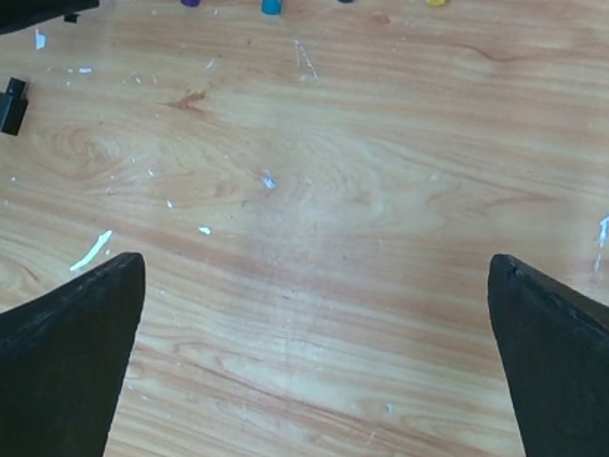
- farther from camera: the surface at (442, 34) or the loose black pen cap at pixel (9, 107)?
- Checking the surface at (442, 34) against the loose black pen cap at pixel (9, 107), the farther from the camera turns out to be the loose black pen cap at pixel (9, 107).
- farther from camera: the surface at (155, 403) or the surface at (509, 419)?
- Checking the surface at (155, 403) against the surface at (509, 419), the farther from the camera turns out to be the surface at (155, 403).
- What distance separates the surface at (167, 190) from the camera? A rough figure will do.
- The surface at (167, 190) has a depth from the camera of 313 mm.
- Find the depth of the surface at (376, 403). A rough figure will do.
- The z-distance from the camera to the surface at (376, 403) is 272 mm.
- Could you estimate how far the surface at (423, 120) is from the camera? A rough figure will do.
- The surface at (423, 120) sits 272 mm from the camera.
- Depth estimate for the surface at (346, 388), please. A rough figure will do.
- The surface at (346, 388) has a depth from the camera of 277 mm.
